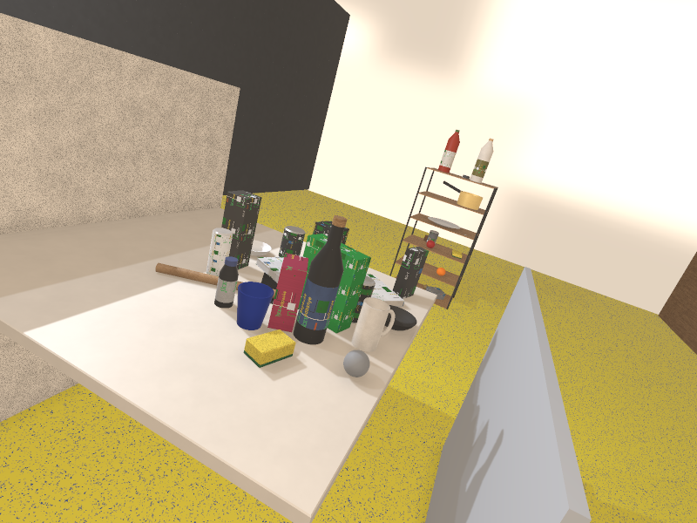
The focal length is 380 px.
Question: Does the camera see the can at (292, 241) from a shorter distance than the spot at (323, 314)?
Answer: No.

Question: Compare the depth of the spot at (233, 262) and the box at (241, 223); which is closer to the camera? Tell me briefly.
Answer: The spot at (233, 262), by the look of it.

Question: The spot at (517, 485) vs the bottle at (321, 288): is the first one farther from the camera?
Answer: No.

